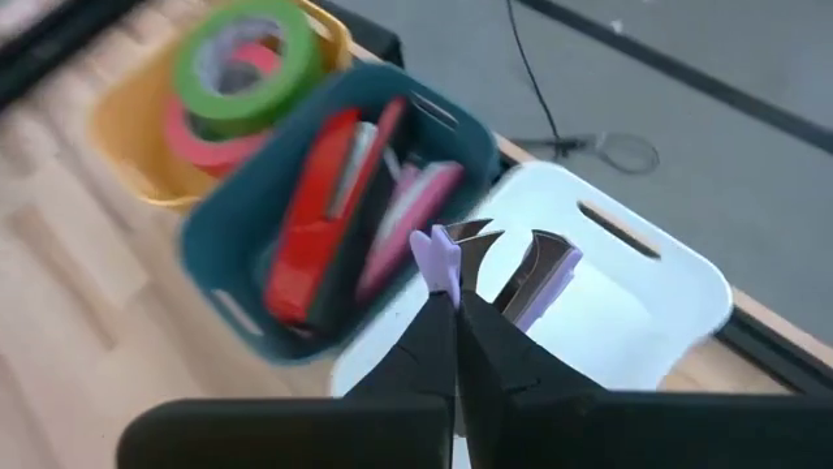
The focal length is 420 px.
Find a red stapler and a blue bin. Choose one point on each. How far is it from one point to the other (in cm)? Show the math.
Red stapler: at (345, 184), depth: about 28.9 cm
Blue bin: at (232, 223), depth: about 31.4 cm
Difference across the image: about 9.3 cm
Depth difference = 31.4 - 28.9 = 2.5 cm
Straight-line distance = sqrt(difference across the image^2 + depth difference^2) = sqrt(9.3^2 + 2.5^2) = 9.6 cm
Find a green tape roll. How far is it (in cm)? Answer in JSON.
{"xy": [241, 112], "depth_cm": 31.3}
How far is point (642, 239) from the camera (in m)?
0.253
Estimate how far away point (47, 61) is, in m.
0.476
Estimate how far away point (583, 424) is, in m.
0.041
